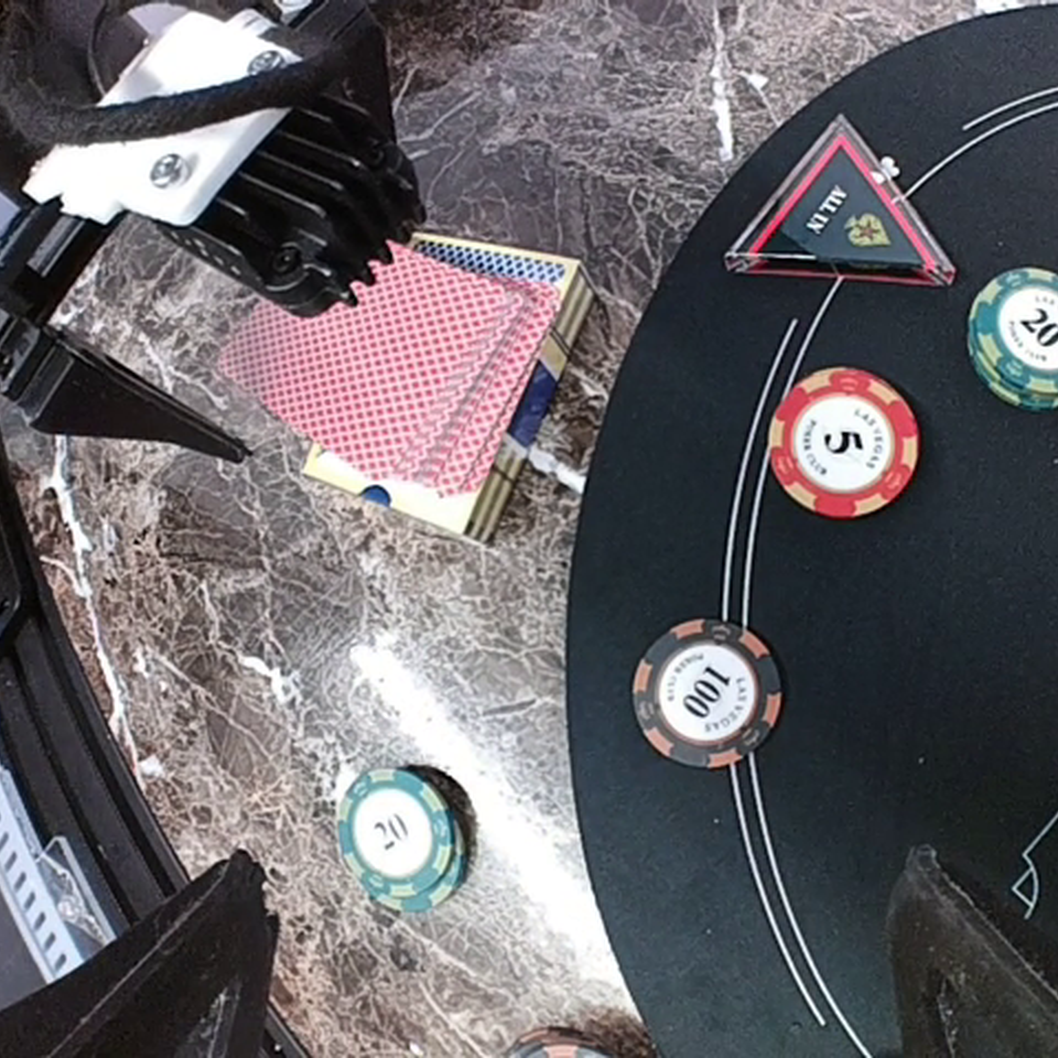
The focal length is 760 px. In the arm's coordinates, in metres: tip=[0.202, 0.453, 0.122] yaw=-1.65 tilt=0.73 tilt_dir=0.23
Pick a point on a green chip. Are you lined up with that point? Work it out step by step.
Green chip: pixel (1032, 325)
Going straight down, the gripper lands at: (687, 814)
Offset right in the image: about 0.108 m
Offset up in the image: about 0.128 m
Image right, in the arm's axes = (cos(yaw), sin(yaw)) = (cos(-1.65), sin(-1.65)) = (-0.079, -0.997)
Image up, in the arm's axes = (-sin(yaw), cos(yaw)) = (0.997, -0.079)
Move = offset right * image right + offset up * image up = 0.108 * (-0.079, -0.997) + 0.128 * (0.997, -0.079) = (0.119, -0.118) m
Target = tip + move = (0.202, 0.453) + (0.119, -0.118) = (0.321, 0.335) m
Distance to move = sqrt(0.119^2 + (-0.118)^2) = 0.168 m
Lined up (within 0.02 m)? 0.168 >= 0.02, so no
